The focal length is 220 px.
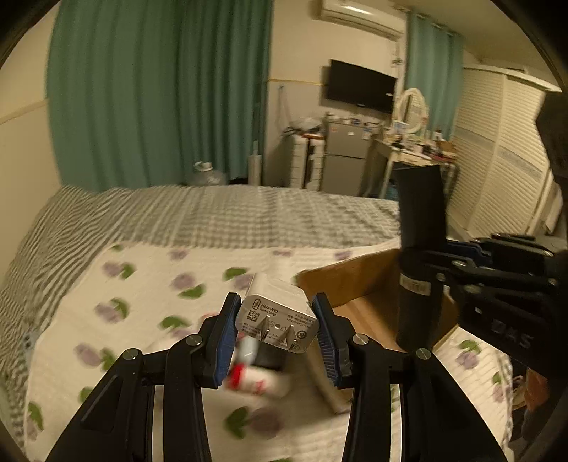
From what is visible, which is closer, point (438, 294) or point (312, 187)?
point (438, 294)

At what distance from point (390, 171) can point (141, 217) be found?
6.654 ft

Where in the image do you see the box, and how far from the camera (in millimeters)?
(340, 280), 342 millimeters

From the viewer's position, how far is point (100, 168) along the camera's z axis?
3.035 feet

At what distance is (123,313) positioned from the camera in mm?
303

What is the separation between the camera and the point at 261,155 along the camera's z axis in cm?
216.7

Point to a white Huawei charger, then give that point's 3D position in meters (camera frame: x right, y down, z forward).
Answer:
[275, 313], at (0.000, 0.033, 0.101)

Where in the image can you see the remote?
(421,208)

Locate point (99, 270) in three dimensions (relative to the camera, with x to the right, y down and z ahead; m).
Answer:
(-0.351, 0.055, 0.331)

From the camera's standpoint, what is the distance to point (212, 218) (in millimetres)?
521

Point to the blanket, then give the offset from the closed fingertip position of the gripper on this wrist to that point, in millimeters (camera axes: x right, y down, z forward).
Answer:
[153, 284], offset (-240, 46, 247)

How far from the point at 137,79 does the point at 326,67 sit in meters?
1.665

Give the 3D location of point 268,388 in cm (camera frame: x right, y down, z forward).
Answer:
(-0.8, 18.7, 23.6)

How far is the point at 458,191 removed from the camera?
177.7cm

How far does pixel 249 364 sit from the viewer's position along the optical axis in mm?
266

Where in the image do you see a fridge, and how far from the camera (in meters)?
(344, 156), 1.787 meters

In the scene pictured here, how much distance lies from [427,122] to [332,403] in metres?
2.662

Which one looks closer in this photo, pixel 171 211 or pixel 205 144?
pixel 171 211

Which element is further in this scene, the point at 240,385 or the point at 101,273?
the point at 101,273

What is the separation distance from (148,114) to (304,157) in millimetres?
1355

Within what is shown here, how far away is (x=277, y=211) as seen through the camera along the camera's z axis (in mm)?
560

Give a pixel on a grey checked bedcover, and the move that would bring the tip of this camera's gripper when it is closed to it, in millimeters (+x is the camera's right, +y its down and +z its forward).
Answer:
(248, 216), offset (-67, -101, 409)

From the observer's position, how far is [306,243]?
19.57 inches
